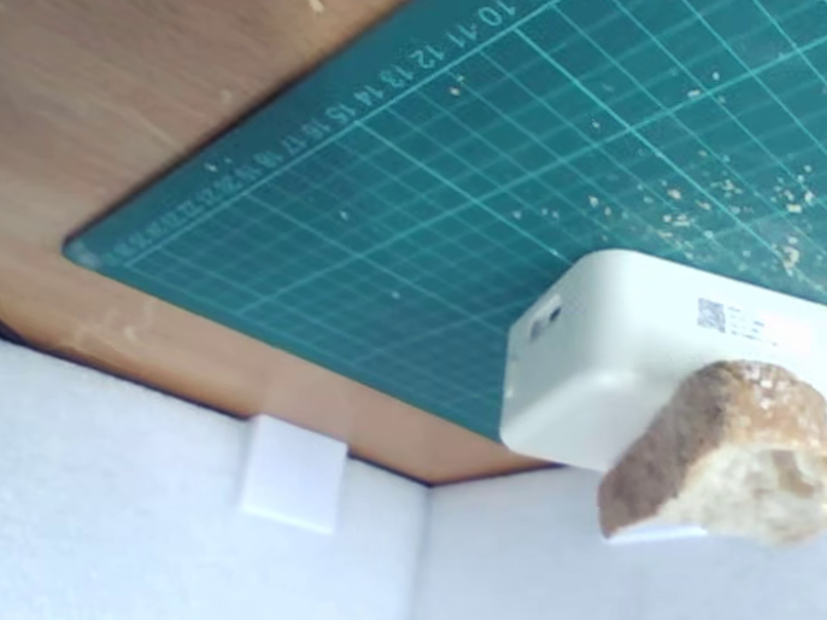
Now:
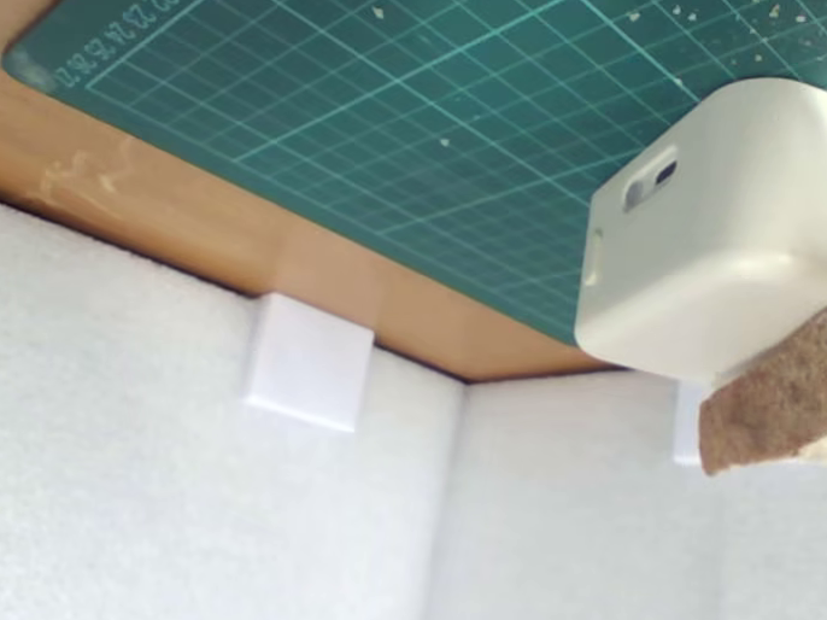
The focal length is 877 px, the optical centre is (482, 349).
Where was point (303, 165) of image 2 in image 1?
[289, 315]
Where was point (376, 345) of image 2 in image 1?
[350, 456]
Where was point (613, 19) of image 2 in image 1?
[504, 217]
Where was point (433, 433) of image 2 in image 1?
[401, 528]
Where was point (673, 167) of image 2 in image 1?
[558, 309]
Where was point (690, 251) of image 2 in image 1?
[569, 370]
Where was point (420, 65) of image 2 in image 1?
[374, 246]
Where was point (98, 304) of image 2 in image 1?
[117, 431]
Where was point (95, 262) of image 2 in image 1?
[116, 396]
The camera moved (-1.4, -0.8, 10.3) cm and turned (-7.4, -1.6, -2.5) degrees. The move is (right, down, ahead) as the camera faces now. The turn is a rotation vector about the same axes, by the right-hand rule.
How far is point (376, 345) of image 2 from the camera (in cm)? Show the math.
Match in image 1: (350, 456)
Lens distortion: small
Corrected for the turn = (350, 456) rotated by (7.4, 1.6, 2.5) degrees = (374, 337)
Disparity in y = 337 - 345 = -8 px, too small to triangulate
Depth by eye ≈ 57.9 cm
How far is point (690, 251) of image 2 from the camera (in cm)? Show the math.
Match in image 1: (569, 370)
Lens distortion: small
Corrected for the turn = (569, 370) rotated by (7.4, 1.6, 2.5) degrees = (596, 261)
Disparity in x = 596 - 690 = -94 px
Pixels from centre = 596 - 482 = 114 px
Depth = (focal length * move right - pixels from centre * move ahead) / disparity = (877 * (-1.4) - 114 * 10.3) / (-94) = (-1227.8 - 1174.2) / (-94) = -2402 / (-94) = 25.6 cm
